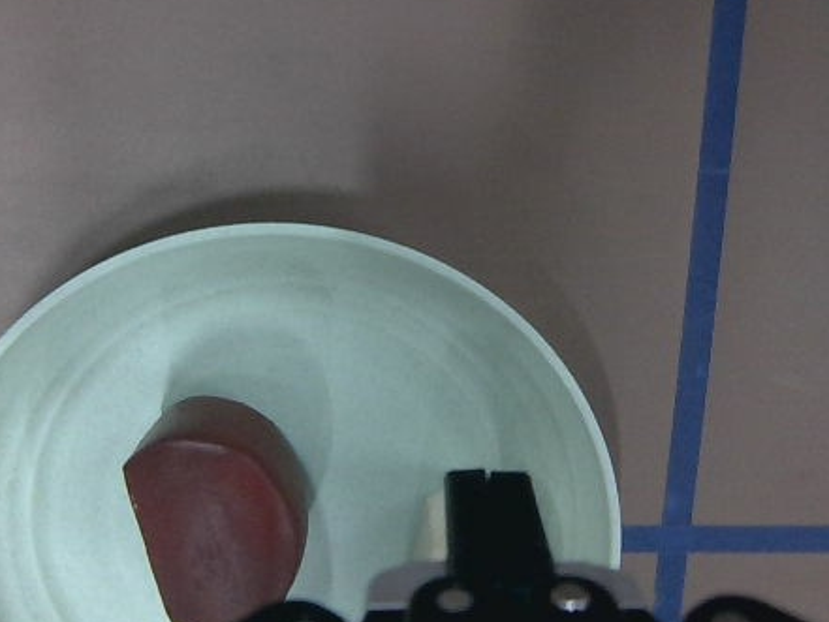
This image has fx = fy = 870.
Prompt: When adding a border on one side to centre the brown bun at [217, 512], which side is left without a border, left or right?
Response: right

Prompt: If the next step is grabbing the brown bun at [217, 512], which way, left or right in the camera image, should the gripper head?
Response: left

